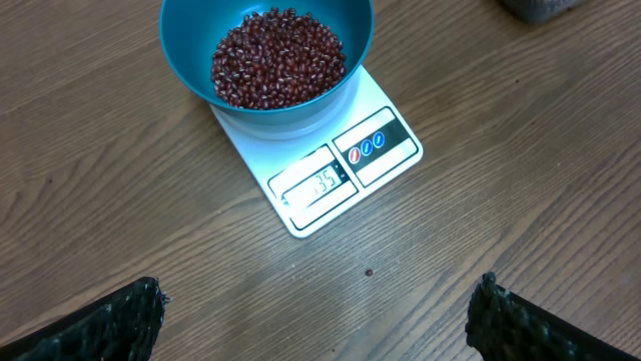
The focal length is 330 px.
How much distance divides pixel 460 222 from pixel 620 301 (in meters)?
0.158

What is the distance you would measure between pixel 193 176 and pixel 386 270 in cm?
20.7

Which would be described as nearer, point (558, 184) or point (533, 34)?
point (558, 184)

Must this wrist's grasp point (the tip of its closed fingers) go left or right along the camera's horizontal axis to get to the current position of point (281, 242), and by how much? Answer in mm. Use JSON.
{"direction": "left", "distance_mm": 36}

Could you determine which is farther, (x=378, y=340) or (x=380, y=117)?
(x=380, y=117)

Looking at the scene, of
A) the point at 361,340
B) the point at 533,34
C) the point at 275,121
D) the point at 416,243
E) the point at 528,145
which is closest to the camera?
the point at 275,121

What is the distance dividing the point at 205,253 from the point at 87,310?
0.243m

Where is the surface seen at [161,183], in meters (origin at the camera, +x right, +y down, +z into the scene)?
(-0.158, 0.001, 0.321)

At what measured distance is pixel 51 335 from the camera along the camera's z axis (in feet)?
0.201

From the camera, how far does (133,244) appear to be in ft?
1.002

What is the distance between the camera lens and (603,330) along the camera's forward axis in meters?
0.289

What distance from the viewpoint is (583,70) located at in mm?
360

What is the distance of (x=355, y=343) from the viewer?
285 mm

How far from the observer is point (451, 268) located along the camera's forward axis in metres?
0.303

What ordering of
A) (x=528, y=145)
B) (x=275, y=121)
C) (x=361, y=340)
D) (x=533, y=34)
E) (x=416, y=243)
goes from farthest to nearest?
(x=533, y=34), (x=528, y=145), (x=416, y=243), (x=361, y=340), (x=275, y=121)

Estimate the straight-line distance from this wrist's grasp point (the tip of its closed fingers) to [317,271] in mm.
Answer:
211

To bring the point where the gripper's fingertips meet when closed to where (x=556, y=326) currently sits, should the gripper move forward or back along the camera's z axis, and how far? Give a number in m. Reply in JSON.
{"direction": "back", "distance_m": 0.028}

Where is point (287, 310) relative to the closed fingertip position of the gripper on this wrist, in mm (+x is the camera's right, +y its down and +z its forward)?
(-29, 82, 197)

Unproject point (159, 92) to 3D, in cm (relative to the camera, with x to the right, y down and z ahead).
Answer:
(-17.4, -9.5, 34.8)

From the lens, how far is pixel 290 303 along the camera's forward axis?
293 mm

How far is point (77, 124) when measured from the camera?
33.8 centimetres

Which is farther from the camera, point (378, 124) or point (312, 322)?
point (378, 124)

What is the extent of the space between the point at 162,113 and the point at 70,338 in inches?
12.57

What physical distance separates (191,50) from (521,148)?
1.094 ft

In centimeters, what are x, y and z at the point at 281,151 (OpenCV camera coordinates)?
(-3.7, -2.8, 30.8)

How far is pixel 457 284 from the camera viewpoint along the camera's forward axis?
0.299 meters

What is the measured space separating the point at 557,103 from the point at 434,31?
0.155 m
